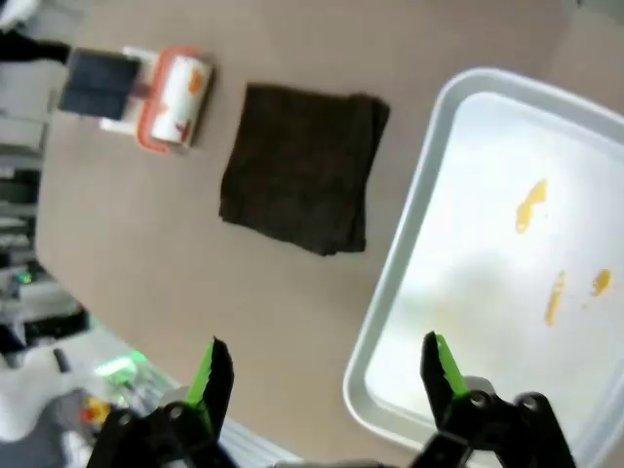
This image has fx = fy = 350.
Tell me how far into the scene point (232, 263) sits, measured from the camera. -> Roughly 0.406 m
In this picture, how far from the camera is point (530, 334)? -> Roughly 0.278 m
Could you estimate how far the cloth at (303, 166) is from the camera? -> Roughly 0.348 m
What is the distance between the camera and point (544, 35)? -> Roughly 0.254 m
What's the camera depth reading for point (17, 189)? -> Roughly 1.543 m
